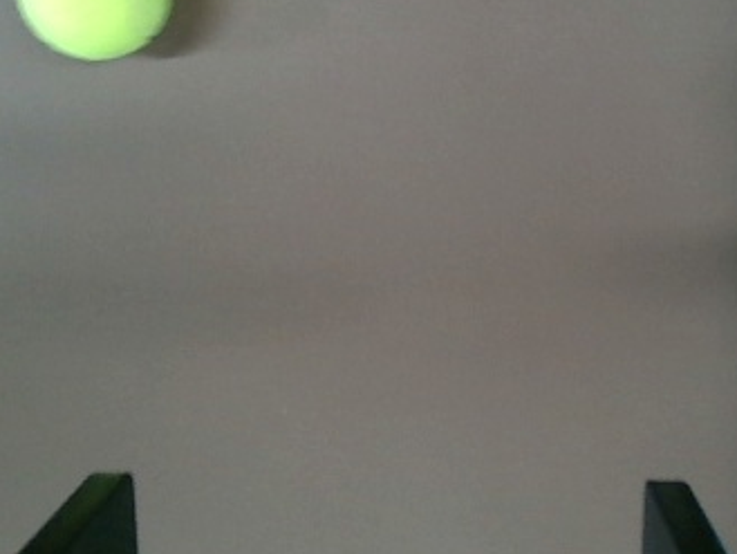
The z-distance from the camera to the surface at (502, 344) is 471mm.
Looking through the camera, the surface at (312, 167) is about 461mm away.
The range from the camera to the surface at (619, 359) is 458mm.
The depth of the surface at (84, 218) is 504mm.
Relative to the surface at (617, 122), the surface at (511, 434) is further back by 73mm.
